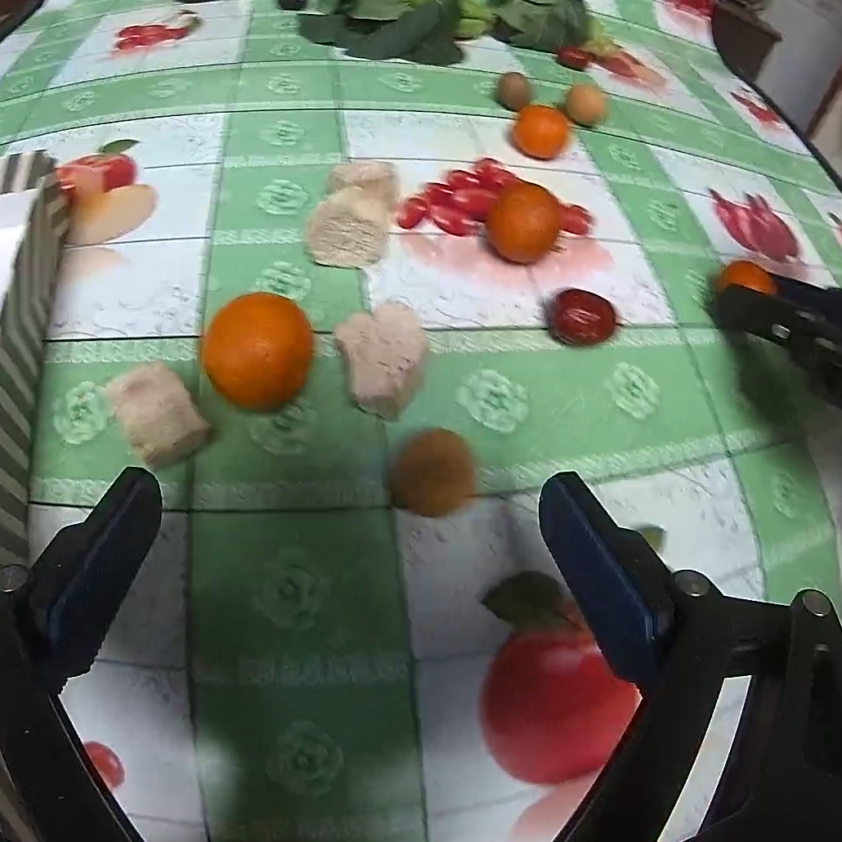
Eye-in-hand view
**Moving sideways at a steady speed, the red fruit @ <553, 706> would exit the picture slowest by heading which way, right or left?**
left

**To drag the large orange @ <257, 348> away from the centre of the photo, which way should it be pulled, right or left?**
left

**To pan the camera from the large orange @ <257, 348> toward the brown round fruit @ <430, 481>, which way should it not turn, right or left?**
left

